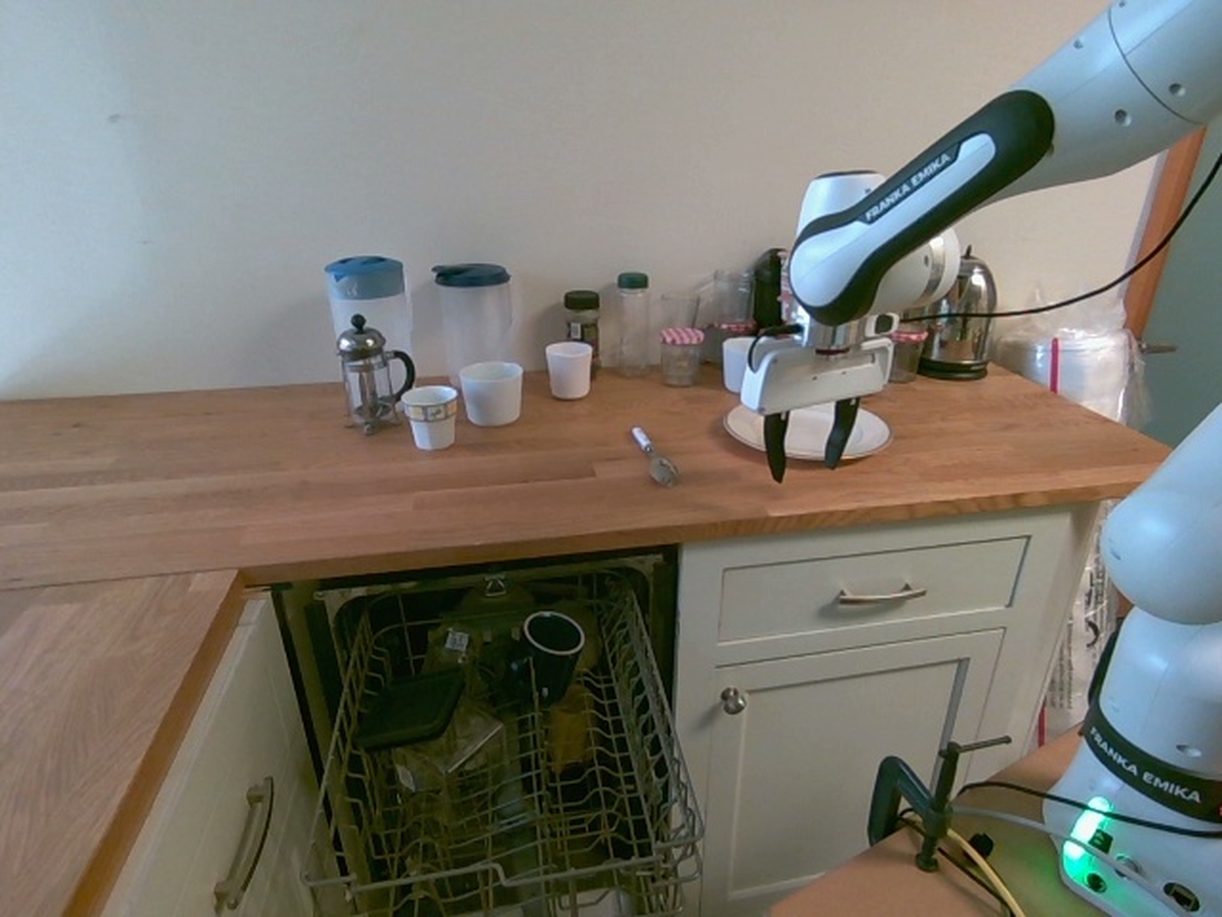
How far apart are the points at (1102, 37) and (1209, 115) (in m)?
0.091
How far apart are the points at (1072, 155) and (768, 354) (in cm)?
33.7
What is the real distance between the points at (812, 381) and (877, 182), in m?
0.218
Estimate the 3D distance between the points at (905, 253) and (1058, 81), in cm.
15.5
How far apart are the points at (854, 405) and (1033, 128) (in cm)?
41.3
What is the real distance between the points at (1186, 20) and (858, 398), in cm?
48.9
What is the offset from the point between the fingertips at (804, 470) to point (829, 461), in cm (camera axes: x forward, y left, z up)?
1.6, -3.5, 1.2
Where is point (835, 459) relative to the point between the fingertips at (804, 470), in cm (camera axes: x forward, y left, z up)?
0.6, -4.0, 1.4
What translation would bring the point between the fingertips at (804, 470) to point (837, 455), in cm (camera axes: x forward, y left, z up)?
0.2, -4.1, 1.9
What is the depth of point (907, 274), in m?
0.709
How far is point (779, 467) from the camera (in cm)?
91.1
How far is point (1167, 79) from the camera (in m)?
0.508
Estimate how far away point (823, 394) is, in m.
0.888
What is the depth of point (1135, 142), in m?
0.549
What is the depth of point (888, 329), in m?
0.875
